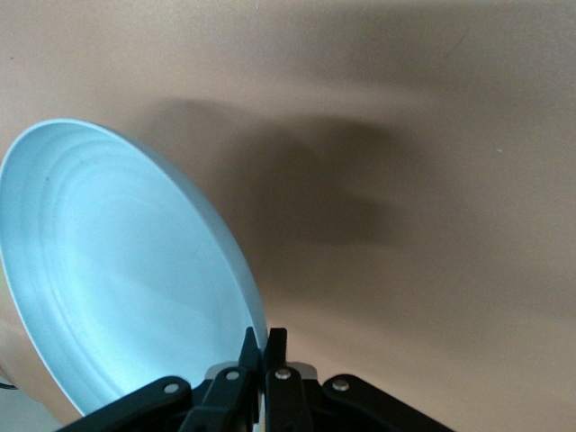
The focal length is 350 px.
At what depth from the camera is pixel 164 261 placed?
0.647 feet

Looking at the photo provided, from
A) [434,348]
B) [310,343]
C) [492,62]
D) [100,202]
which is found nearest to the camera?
[492,62]

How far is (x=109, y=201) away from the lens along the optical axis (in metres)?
0.194

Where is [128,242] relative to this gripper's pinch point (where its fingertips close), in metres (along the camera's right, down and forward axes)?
(-0.084, -0.045, 0.040)

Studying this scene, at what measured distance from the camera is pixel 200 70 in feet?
0.770

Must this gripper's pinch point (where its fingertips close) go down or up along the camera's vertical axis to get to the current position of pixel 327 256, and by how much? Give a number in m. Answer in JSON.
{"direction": "up", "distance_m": 0.031}

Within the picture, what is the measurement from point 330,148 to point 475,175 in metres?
0.084

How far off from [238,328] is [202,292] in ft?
0.093

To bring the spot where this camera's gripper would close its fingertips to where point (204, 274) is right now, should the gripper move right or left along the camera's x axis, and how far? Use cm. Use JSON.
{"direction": "left", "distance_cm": 3.5}

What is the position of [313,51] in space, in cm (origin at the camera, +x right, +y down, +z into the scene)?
(1.3, -9.4, 19.7)

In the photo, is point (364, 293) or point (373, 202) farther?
point (364, 293)

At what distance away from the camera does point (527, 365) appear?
22.5cm

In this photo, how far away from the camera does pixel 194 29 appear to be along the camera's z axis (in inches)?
8.79

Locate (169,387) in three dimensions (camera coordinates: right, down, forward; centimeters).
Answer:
(-3.8, 5.3, 10.8)

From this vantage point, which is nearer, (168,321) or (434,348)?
(168,321)

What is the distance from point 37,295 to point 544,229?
0.309 m

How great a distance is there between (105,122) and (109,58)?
5.6 cm

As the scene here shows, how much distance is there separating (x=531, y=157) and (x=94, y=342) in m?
0.288

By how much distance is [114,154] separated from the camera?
0.570 ft

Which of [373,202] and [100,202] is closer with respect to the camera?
[100,202]

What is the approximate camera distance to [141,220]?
0.626ft

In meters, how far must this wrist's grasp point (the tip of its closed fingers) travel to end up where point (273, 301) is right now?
0.140

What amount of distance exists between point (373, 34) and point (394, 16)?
1.3cm

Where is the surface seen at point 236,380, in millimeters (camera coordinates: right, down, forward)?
(-18, 54, 114)

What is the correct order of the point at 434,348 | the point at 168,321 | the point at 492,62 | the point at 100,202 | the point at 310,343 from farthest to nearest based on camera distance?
the point at 310,343, the point at 434,348, the point at 168,321, the point at 100,202, the point at 492,62

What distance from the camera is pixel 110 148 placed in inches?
6.82

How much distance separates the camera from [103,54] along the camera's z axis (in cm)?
26.6
